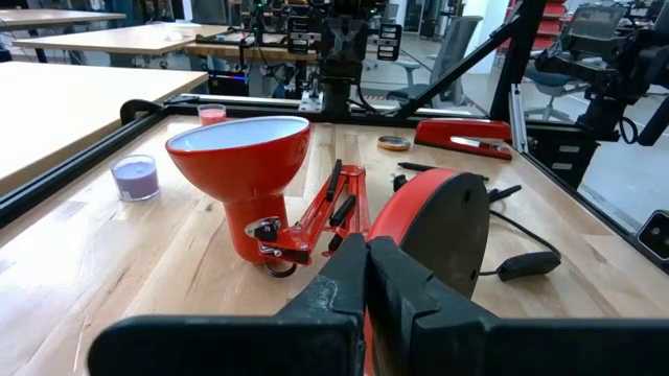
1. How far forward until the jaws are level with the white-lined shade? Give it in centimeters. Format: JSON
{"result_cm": 19.2}
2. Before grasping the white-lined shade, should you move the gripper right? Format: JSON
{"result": false}
